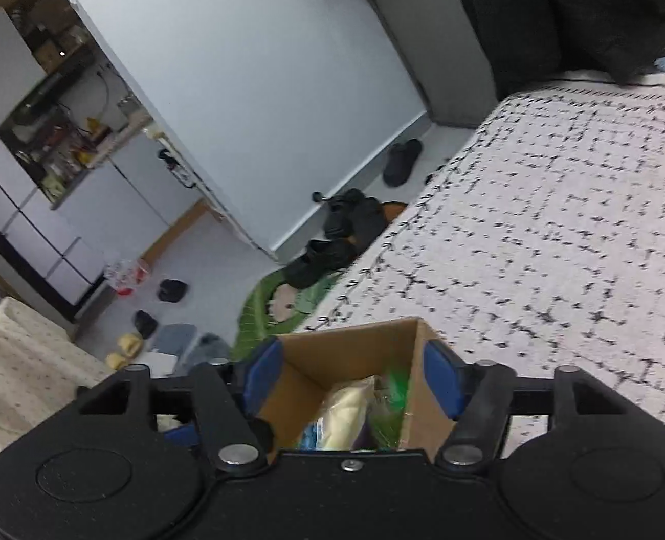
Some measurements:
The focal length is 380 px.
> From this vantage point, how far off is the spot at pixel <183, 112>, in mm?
It's 1102 mm away.
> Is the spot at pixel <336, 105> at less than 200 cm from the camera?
yes
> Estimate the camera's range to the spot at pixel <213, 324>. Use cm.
About 145.0 cm from the camera.
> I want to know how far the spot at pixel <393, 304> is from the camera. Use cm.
Looks like 39.3 cm.
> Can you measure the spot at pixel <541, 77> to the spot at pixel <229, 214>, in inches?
approx 50.9 in
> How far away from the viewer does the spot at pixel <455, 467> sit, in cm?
Roughly 5.4 cm.
